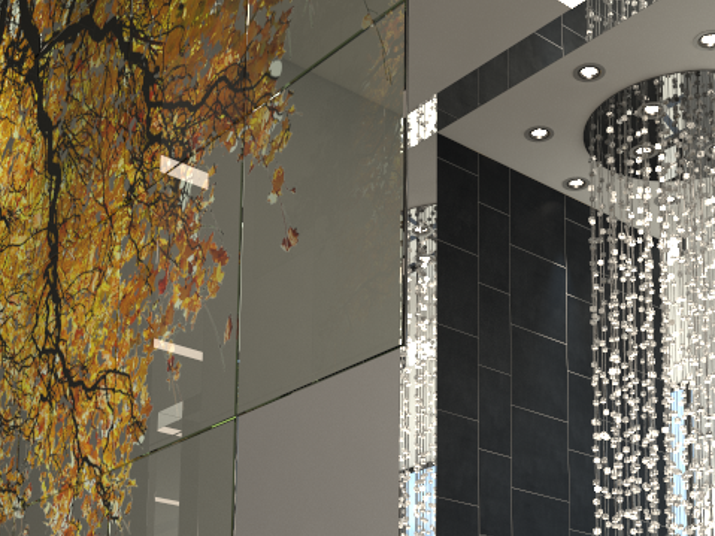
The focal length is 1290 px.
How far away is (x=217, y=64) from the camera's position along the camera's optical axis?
2.65 m

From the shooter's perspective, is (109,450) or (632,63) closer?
(109,450)

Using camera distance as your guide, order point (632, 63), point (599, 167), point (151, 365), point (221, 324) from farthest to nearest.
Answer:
point (599, 167) > point (632, 63) > point (151, 365) > point (221, 324)

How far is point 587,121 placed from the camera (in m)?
8.62

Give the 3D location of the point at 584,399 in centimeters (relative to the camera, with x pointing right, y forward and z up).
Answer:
(157, 897, -88)

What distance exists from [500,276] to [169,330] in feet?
20.9

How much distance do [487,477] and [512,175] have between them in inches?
85.2

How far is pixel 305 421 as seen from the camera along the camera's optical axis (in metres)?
7.34

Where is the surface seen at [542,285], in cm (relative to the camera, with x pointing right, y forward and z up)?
(126, 903, -12)

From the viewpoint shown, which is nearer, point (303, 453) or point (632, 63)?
point (303, 453)

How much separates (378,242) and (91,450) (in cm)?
94

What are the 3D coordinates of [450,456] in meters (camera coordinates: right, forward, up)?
(0.57, 7.98, -1.13)

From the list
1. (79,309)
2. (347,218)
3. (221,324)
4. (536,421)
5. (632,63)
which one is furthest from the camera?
(536,421)

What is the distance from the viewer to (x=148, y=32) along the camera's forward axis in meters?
2.93

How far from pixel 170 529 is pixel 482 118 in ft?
21.4

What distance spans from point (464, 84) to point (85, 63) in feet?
17.5

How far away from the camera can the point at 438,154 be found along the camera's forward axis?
8738mm

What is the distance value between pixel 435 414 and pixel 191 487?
5.74m

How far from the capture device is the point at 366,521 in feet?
24.2

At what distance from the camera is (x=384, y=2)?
2242 mm

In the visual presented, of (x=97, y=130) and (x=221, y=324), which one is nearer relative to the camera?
(x=221, y=324)

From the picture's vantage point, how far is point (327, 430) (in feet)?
24.3

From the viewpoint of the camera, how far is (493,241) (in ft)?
29.0
